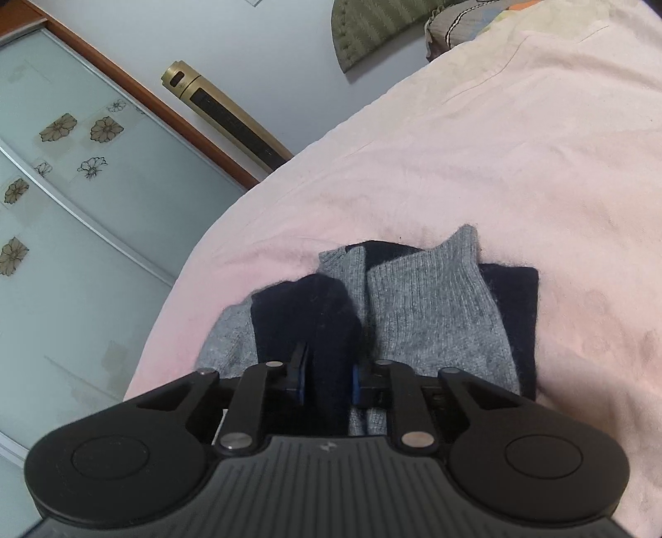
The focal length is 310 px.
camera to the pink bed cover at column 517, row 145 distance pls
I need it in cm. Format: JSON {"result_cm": 18.5}
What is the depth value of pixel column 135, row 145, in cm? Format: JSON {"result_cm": 112.2}
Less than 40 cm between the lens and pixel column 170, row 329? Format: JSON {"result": false}
